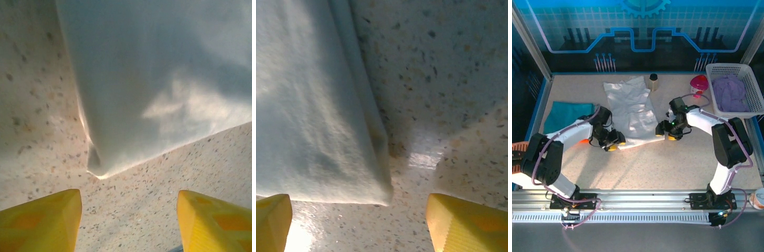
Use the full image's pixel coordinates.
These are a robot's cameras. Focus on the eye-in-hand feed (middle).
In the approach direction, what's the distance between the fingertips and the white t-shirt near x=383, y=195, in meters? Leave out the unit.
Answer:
0.011
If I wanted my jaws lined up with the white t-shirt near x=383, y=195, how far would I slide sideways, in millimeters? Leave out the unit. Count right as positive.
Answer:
13
